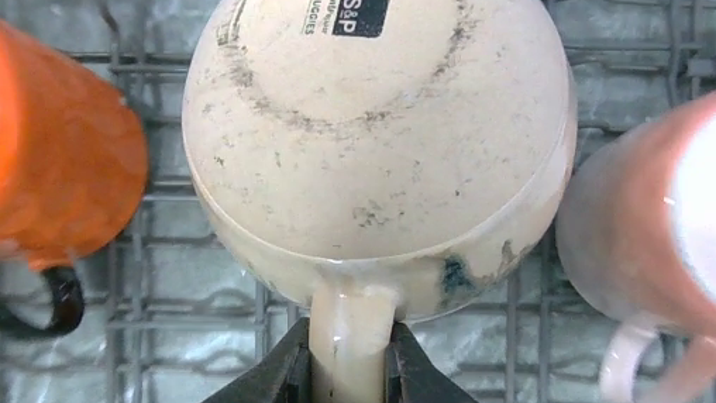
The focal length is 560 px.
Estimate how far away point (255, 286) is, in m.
0.26
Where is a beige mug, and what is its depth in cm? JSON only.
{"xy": [381, 114], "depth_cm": 10.7}
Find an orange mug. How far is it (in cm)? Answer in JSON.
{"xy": [16, 128], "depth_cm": 16.6}
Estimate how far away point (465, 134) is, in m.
0.11
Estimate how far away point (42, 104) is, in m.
0.18
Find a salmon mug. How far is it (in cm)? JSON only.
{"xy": [647, 227], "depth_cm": 17.2}
